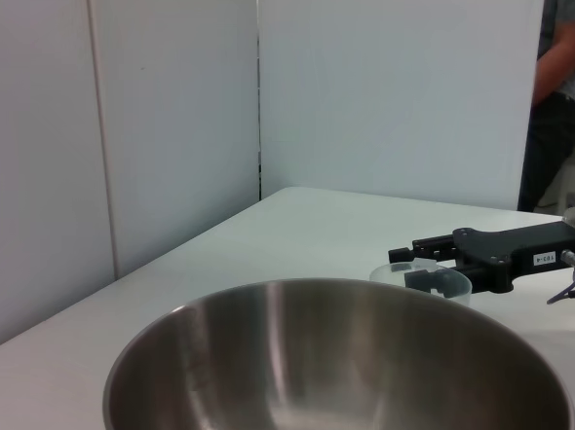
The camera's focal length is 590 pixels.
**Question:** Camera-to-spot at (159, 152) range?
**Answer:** 0.678 m or so.

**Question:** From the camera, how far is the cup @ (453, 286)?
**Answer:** It's about 0.439 m away.

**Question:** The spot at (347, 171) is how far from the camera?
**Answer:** The camera is 0.919 m from the spot at (347, 171).

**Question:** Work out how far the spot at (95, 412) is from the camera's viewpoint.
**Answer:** Close to 0.406 m.

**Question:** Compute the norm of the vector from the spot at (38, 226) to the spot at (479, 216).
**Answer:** Looks like 0.556 m.

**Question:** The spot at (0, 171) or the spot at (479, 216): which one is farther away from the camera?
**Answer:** I'd go with the spot at (479, 216).

